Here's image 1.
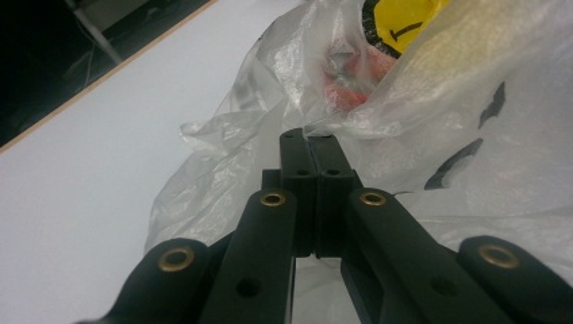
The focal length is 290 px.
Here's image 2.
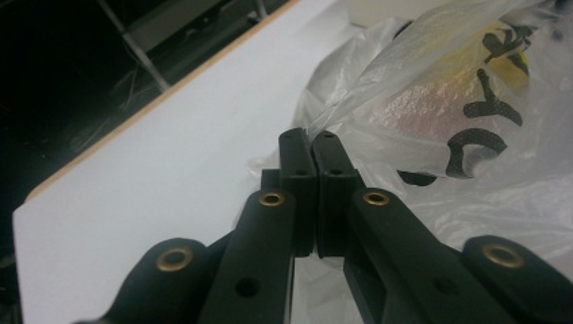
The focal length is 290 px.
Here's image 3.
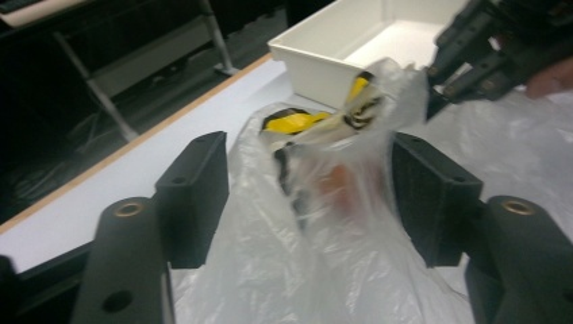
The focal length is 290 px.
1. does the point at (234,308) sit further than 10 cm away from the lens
Yes
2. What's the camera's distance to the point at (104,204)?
35.9 cm from the camera.
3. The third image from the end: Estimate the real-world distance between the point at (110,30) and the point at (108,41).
Best guess: 5.7 cm.
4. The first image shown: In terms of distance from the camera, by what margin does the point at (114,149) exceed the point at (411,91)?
It's 16.7 cm deeper.
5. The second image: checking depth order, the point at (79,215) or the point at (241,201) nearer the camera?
The point at (241,201) is the nearer one.
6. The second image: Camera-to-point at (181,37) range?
I'd say 181.0 cm.
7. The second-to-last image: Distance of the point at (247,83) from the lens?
The camera is 37.2 cm from the point at (247,83).
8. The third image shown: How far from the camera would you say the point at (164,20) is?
Depth: 173.7 cm.
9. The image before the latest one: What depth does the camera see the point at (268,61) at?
Looks like 38.9 cm.
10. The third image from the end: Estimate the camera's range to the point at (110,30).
Approximately 150.4 cm.
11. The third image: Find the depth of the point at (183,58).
Depth: 197.5 cm.
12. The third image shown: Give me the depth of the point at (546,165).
Depth: 28.0 cm.
